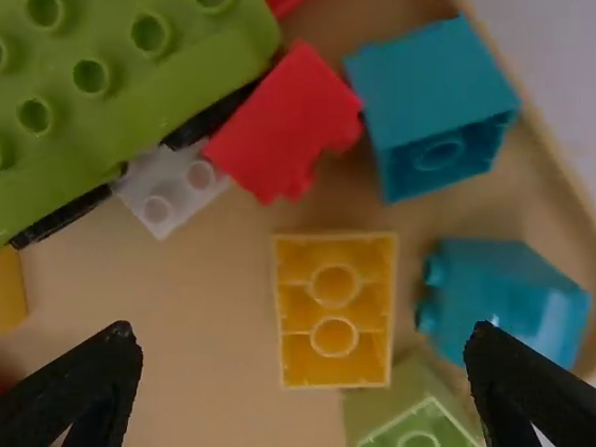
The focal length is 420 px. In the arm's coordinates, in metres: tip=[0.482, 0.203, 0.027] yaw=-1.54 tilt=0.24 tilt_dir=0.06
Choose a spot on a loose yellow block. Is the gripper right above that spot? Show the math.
Loose yellow block: pixel (334, 305)
Spot straight below the gripper: (300, 302)
Error right in the picture ~ 0.010 m
Error up in the picture ~ 0.001 m
Picture right, in the arm's axes = (cos(yaw), sin(yaw)) = (cos(-1.54), sin(-1.54)) = (0.031, -1.000)
Picture up, in the arm's axes = (-sin(yaw), cos(yaw)) = (1.000, 0.031)
Move = error right * picture right + error up * picture up = 0.010 * (0.031, -1.000) + 0.001 * (1.000, 0.031) = (0.001, -0.010) m
Goal = tip + move = (0.482, 0.203) + (0.001, -0.010) = (0.483, 0.193) m
Length of the move = sqrt(0.001**2 + (-0.010)**2) = 0.010 m
Lined up (within 0.02 m)? 0.010 < 0.02, so yes
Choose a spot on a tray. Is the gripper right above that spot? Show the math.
Tray: pixel (193, 308)
Spot straight below the gripper: (300, 302)
Error right in the picture ~ -0.035 m
Error up in the picture ~ -0.013 m
Picture right, in the arm's axes = (cos(yaw), sin(yaw)) = (cos(-1.54), sin(-1.54)) = (0.031, -1.000)
Picture up, in the arm's axes = (-sin(yaw), cos(yaw)) = (1.000, 0.031)
Move = error right * picture right + error up * picture up = -0.035 * (0.031, -1.000) + (-0.013) * (1.000, 0.031) = (-0.014, 0.035) m
Goal = tip + move = (0.482, 0.203) + (-0.014, 0.035) = (0.468, 0.238) m
Length of the move = sqrt((-0.014)**2 + 0.035**2) = 0.038 m
Lined up (within 0.02 m)? 0.038 >= 0.02, so no
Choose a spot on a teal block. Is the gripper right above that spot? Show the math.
Teal block: pixel (508, 298)
Spot straight below the gripper: (300, 302)
Error right in the picture ~ 0.055 m
Error up in the picture ~ 0.004 m
Picture right, in the arm's axes = (cos(yaw), sin(yaw)) = (cos(-1.54), sin(-1.54)) = (0.031, -1.000)
Picture up, in the arm's axes = (-sin(yaw), cos(yaw)) = (1.000, 0.031)
Move = error right * picture right + error up * picture up = 0.055 * (0.031, -1.000) + 0.004 * (1.000, 0.031) = (0.006, -0.055) m
Goal = tip + move = (0.482, 0.203) + (0.006, -0.055) = (0.488, 0.148) m
Length of the move = sqrt(0.006**2 + (-0.055)**2) = 0.055 m
Lined up (within 0.02 m)? 0.055 >= 0.02, so no
